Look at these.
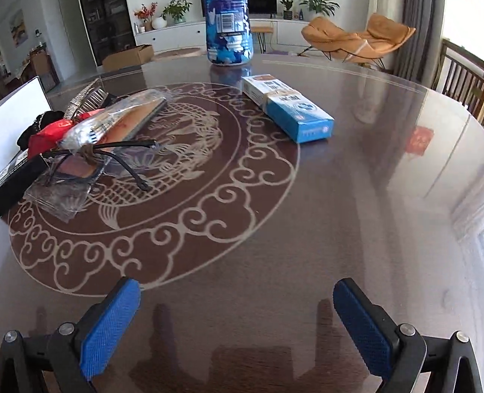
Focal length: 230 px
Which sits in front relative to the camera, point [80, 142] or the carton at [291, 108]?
Point [80, 142].
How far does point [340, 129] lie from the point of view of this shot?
9.0 inches.
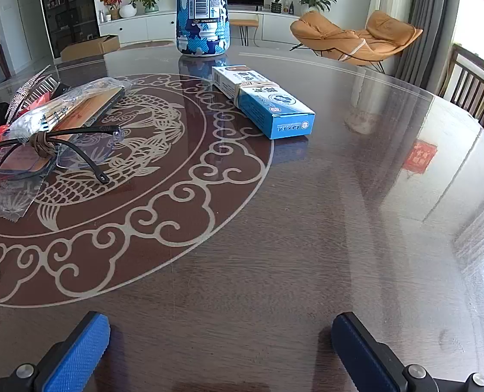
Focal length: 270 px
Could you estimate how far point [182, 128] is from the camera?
8.6 inches.
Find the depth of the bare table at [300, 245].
5.6 inches.
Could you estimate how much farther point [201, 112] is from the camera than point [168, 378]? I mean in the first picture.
6.7 inches.
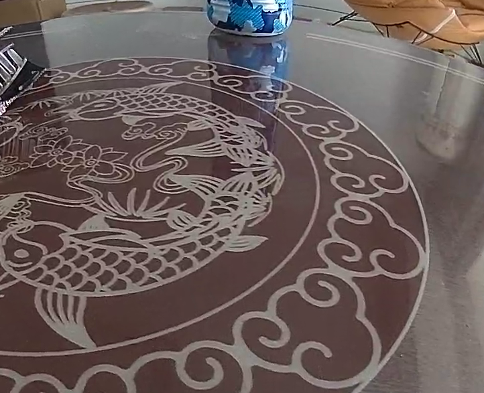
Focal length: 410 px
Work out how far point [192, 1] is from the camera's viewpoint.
101.7 inches.
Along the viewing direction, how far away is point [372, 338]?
5.4 inches.
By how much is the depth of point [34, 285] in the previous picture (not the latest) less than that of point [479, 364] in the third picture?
0.9 inches.
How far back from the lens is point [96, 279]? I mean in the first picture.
5.0 inches.
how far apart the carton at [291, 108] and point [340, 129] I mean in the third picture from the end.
2.5 inches.
